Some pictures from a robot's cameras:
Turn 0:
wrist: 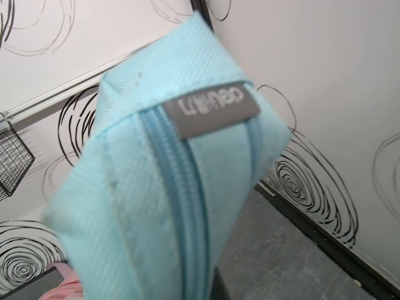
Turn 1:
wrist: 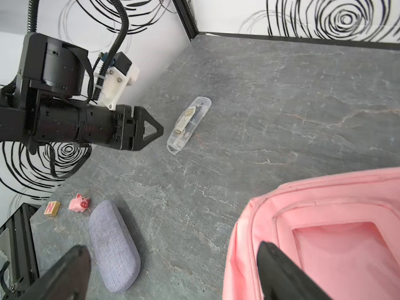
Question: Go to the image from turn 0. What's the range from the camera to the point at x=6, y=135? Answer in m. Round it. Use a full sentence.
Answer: Along the camera's viewing axis, the point at x=6, y=135 is 0.44 m out.

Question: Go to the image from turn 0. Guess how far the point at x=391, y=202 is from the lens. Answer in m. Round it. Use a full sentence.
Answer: The image puts the point at x=391, y=202 at a depth of 0.34 m.

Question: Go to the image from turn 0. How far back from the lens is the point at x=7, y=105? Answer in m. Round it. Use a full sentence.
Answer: Seen from the camera, the point at x=7, y=105 lies at a depth of 0.44 m.

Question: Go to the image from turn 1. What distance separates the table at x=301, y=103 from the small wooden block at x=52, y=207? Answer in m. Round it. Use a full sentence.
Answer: Between the table at x=301, y=103 and the small wooden block at x=52, y=207, the distance is 0.59 m.

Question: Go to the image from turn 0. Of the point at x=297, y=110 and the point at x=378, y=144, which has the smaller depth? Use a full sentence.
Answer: Of the point at x=297, y=110 and the point at x=378, y=144, the camera is closer to the point at x=378, y=144.

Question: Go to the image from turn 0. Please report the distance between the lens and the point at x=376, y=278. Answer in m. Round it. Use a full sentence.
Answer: The image puts the point at x=376, y=278 at a depth of 0.43 m.

